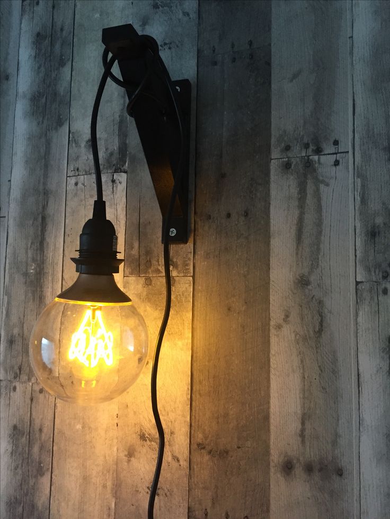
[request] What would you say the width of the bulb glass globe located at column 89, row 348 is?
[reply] 4.9 inches
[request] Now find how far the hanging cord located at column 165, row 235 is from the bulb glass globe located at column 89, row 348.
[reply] 5.7 inches
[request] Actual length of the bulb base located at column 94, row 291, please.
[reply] 2.9 inches
